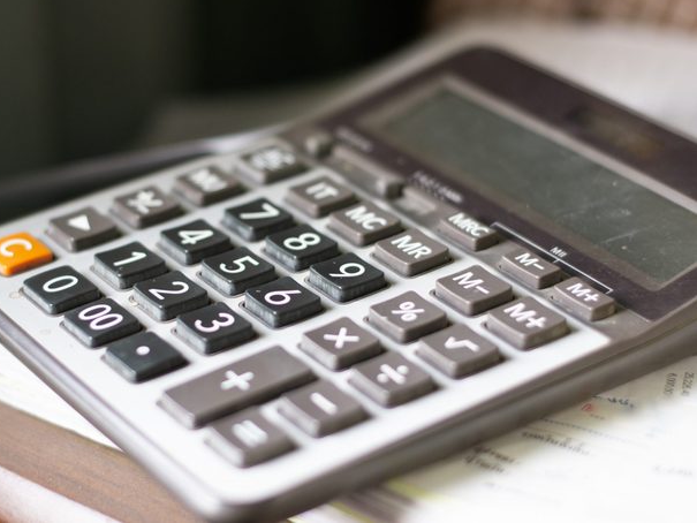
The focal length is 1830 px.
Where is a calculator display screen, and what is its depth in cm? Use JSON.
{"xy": [547, 182], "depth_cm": 48.0}
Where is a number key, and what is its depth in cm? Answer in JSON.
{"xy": [281, 302], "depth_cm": 43.6}
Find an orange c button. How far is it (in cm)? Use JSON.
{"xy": [15, 254], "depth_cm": 46.4}
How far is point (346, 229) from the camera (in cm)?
46.7
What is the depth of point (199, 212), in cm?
48.4
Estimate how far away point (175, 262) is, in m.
0.461
